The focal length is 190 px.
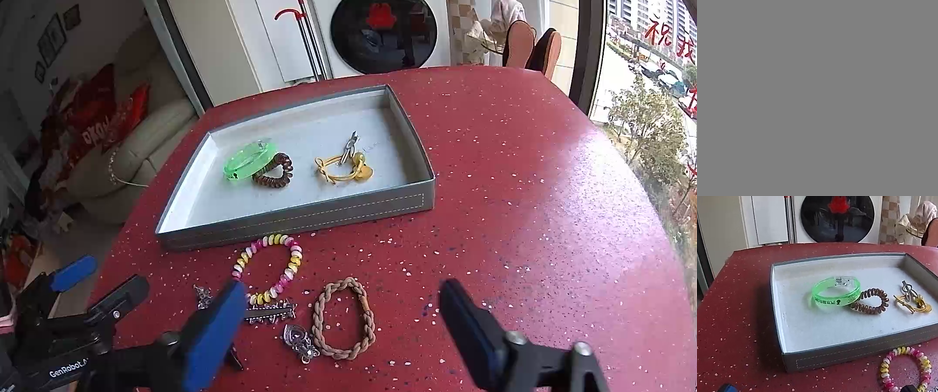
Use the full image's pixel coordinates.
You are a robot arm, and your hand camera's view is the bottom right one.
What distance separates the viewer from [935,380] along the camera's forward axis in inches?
7.18

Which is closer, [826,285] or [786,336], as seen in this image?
[786,336]

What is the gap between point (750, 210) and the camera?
113.0cm

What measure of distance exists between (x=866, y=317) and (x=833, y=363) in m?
0.093

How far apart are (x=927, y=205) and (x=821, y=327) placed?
44.11 inches

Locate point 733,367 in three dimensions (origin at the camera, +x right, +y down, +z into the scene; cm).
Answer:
(-10.4, 8.6, 20.9)

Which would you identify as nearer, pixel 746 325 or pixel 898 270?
pixel 746 325

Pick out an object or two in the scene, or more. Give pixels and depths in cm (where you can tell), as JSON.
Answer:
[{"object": "silver clip", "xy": [907, 289], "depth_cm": 31.6}, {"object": "white washing machine", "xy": [837, 206], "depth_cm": 119.0}, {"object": "translucent green bangle", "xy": [837, 293]}, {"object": "brown spiral hair tie", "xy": [870, 303]}]

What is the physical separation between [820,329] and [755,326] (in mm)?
96

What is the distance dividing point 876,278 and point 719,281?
326mm

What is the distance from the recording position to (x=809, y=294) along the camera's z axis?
31.9 cm

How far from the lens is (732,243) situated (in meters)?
0.984

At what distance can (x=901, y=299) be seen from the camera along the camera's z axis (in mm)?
303

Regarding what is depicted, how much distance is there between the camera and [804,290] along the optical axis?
0.331 m

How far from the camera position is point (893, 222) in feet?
4.367

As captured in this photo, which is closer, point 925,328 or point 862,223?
point 925,328

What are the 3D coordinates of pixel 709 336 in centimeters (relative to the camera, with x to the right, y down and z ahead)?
(-16.4, 5.7, 25.5)

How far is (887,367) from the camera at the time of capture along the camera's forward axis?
0.642 ft
